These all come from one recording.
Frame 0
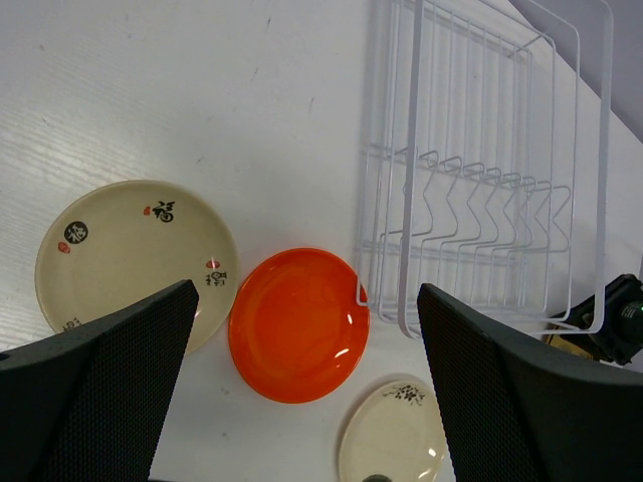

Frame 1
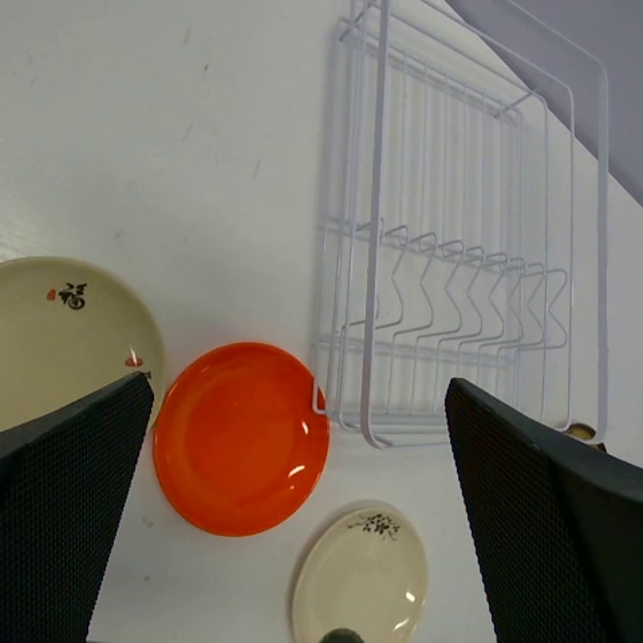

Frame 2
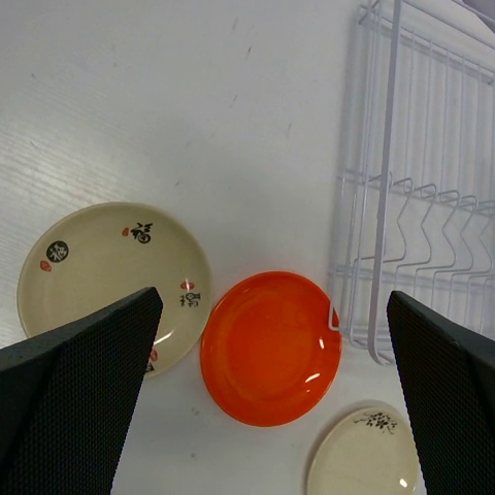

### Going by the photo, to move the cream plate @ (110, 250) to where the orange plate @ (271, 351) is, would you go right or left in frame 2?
right

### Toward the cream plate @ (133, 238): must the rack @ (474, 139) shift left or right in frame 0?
left

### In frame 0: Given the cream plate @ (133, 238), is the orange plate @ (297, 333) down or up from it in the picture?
down

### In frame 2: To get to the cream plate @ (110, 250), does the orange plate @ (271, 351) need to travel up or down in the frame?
up

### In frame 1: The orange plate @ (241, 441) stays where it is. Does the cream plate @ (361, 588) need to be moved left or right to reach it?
left

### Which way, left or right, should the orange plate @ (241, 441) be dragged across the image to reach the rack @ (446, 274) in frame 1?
right

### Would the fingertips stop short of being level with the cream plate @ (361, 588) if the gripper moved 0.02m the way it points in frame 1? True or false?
True.

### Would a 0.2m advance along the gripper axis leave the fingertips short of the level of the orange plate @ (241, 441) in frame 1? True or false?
False.

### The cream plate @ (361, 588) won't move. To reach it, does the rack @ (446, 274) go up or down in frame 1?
down

